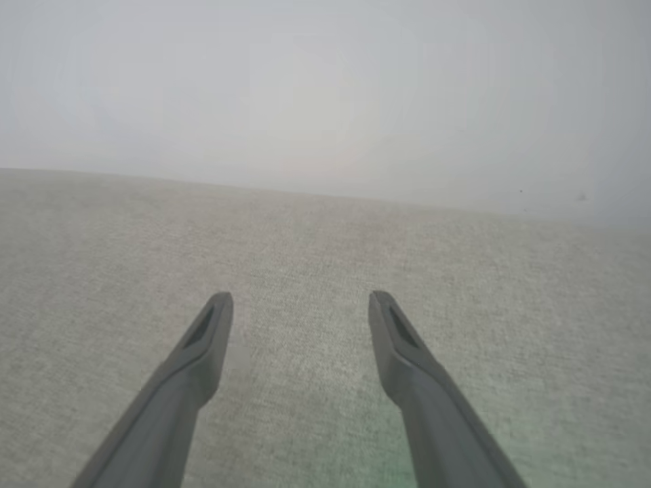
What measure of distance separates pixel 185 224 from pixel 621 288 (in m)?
0.273

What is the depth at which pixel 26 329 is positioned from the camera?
5.97 inches

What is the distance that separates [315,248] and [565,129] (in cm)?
34.9

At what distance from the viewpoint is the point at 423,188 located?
455 millimetres

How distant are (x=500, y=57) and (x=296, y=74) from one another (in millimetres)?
222

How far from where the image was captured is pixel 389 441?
4.78 inches

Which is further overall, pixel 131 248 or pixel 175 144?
pixel 175 144

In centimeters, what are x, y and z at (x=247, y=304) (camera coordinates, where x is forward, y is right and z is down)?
(17.1, -4.1, 3.2)

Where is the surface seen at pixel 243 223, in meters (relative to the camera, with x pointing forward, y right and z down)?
(0.240, -0.060, -0.015)

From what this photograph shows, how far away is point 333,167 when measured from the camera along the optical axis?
459mm

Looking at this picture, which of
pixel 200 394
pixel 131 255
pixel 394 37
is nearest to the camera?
pixel 200 394

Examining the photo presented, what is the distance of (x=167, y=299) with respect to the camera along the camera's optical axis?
0.562 feet

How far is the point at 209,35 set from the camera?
389mm

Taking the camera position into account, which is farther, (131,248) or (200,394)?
(131,248)

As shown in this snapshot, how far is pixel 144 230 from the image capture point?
0.750 feet

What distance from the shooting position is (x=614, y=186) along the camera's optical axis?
0.414 m

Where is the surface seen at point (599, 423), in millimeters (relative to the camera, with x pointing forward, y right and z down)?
(131, 103, 67)

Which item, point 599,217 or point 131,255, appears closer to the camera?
point 131,255

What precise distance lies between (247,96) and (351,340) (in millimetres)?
375

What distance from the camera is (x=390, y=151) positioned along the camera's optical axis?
1.425ft

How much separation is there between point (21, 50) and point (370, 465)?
67.1cm

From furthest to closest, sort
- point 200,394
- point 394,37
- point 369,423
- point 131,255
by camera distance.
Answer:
1. point 394,37
2. point 131,255
3. point 369,423
4. point 200,394

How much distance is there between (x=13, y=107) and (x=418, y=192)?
662mm
